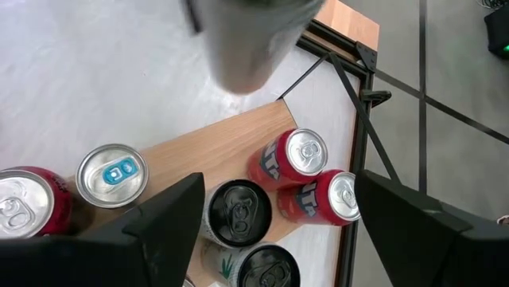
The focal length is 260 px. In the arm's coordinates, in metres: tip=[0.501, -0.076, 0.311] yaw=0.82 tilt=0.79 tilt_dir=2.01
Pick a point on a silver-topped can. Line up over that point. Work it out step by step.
Silver-topped can: at (111, 173)
Going straight down, the gripper lands at: (219, 212)
Offset right in the picture ≈ -0.085 m
Offset up in the picture ≈ 0.029 m
Picture right, in the arm's axes = (cos(yaw), sin(yaw)) = (cos(0.82), sin(0.82)) = (0.682, 0.731)
Picture up, in the arm's axes = (-sin(yaw), cos(yaw)) = (-0.731, 0.682)
Move = offset right × picture right + offset up × picture up = -0.085 × (0.682, 0.731) + 0.029 × (-0.731, 0.682) = (-0.079, -0.042) m
Goal = tip + move = (0.501, -0.076) + (-0.079, -0.042) = (0.422, -0.118) m
Distance to move = √((-0.079)² + (-0.042)²) = 0.089 m
Lined up to begin with (within 0.02 m)? 0.089 ≥ 0.02, so no
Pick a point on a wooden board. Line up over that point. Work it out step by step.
Wooden board: at (238, 136)
Going straight down, the gripper lands at: (219, 212)
Offset right in the picture ≈ 0.056 m
Offset up in the picture ≈ 0.128 m
Picture right, in the arm's axes = (cos(yaw), sin(yaw)) = (cos(0.82), sin(0.82)) = (0.682, 0.731)
Picture up, in the arm's axes = (-sin(yaw), cos(yaw)) = (-0.731, 0.682)
Move = offset right × picture right + offset up × picture up = 0.056 × (0.682, 0.731) + 0.128 × (-0.731, 0.682) = (-0.055, 0.128) m
Goal = tip + move = (0.501, -0.076) + (-0.055, 0.128) = (0.446, 0.052) m
Distance to move = √((-0.055)² + 0.128²) = 0.139 m
Lined up to begin with (within 0.02 m)? 0.139 ≥ 0.02, so no
